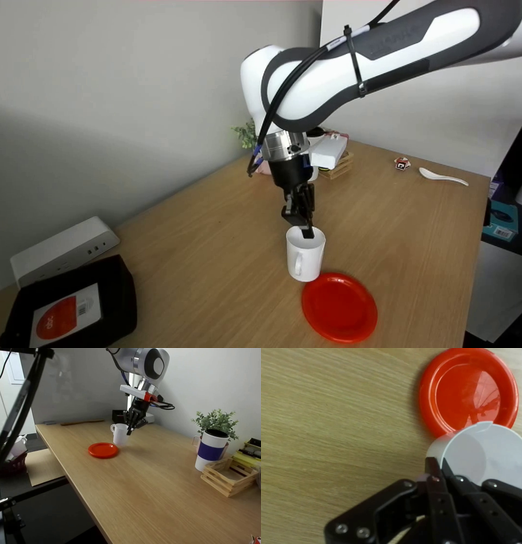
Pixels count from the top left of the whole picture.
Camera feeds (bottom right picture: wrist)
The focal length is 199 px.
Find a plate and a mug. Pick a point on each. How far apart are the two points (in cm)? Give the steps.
Plate: at (455, 400), depth ≈ 25.5 cm
Mug: at (510, 453), depth ≈ 18.9 cm
Gap in the image plane ≈ 7.5 cm
Depth gap = 25.5 - 18.9 = 6.6 cm
Straight-line distance = √(gap in the image plane² + depth gap²) = √(7.5² + 6.6²) = 10.0 cm
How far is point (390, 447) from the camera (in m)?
0.24
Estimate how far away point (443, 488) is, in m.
0.12
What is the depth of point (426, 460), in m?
0.17
